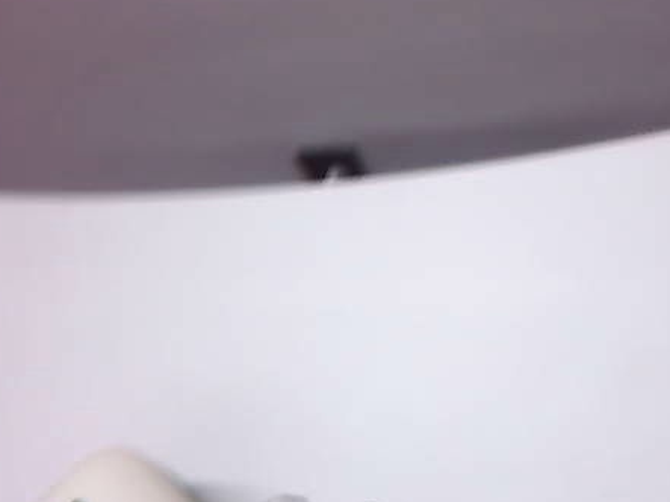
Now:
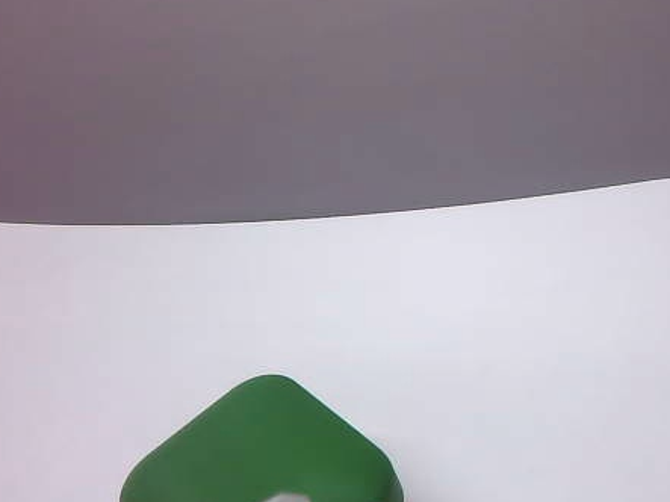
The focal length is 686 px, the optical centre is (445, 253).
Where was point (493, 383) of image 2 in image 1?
[542, 391]
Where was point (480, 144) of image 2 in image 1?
[490, 55]
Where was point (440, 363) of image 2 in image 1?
[481, 367]
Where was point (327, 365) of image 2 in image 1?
[358, 371]
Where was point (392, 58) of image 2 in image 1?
out of view
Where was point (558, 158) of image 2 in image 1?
[578, 64]
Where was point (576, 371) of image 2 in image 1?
[632, 373]
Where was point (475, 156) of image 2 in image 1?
[486, 68]
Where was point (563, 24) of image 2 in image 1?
out of view
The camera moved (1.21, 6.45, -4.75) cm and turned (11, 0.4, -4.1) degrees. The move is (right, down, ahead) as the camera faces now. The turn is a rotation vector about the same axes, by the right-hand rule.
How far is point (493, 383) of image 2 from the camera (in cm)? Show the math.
In image 1: (542, 391)
Lens distortion: small
With the camera's turn undone = (542, 391) rotated by (-11, -0.4, 4.1) degrees = (527, 542)
Parallax in y = 542 - 383 = 159 px
Pixels from centre = 542 - 253 = 289 px
Depth = (focal length · move down - pixels from centre · move ahead) / parallax = (686 · 6.45 - 289 · (-4.75)) / 159 = (4424.7 - (-1372.75)) / 159 = 5797.45 / 159 = 36.5 cm
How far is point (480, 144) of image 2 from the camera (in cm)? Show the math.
In image 1: (490, 55)
Lens distortion: small
With the camera's turn undone = (490, 55) rotated by (-11, -0.4, 4.1) degrees = (493, 195)
Parallax in y = 195 - 144 = 51 px
Pixels from centre = 195 - 253 = -58 px
Depth = (focal length · move down - pixels from centre · move ahead) / parallax = (686 · 6.45 - (-58) · (-4.75)) / 51 = (4424.7 - 275.5) / 51 = 4149.2 / 51 = 81.4 cm
